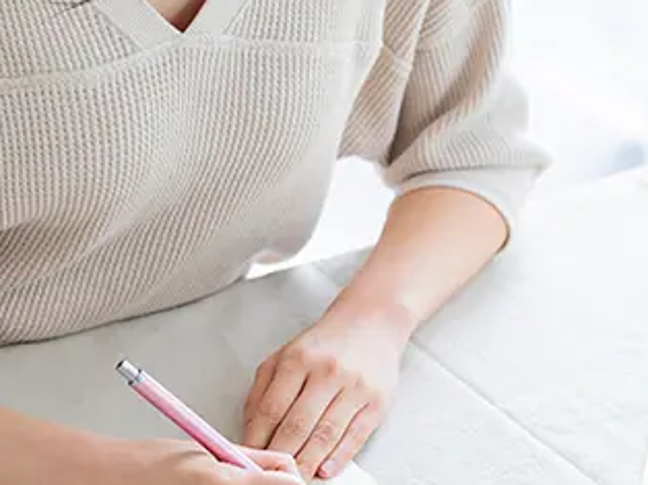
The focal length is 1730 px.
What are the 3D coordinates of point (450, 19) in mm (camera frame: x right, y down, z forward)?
(99, -174, 1354)

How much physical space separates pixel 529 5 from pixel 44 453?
210 centimetres

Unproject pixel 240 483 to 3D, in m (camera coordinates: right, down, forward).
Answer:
(-0.05, 0.13, 0.97)

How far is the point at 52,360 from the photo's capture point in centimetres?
114

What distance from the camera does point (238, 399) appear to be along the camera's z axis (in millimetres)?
1116

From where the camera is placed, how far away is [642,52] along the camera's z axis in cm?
276

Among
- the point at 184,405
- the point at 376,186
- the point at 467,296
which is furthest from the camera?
the point at 376,186

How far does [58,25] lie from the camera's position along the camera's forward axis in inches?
43.5

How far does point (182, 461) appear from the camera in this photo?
98 cm

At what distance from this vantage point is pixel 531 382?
1149 mm

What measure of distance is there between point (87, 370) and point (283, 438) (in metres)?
0.15

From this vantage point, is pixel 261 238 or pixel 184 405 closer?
pixel 184 405

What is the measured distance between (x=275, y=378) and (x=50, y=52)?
0.84ft

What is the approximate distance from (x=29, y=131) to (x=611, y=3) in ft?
5.99

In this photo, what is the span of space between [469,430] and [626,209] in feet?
1.09

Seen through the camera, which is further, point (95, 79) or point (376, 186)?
point (376, 186)

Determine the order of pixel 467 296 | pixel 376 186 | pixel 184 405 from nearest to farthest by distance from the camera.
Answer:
1. pixel 184 405
2. pixel 467 296
3. pixel 376 186

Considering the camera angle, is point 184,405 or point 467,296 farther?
point 467,296

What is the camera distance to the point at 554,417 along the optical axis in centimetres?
112

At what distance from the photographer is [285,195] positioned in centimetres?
130

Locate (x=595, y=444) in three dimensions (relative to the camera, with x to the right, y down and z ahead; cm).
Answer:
(17, 13, 109)

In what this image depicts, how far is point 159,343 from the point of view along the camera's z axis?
3.81 feet

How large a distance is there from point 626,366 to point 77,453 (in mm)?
390
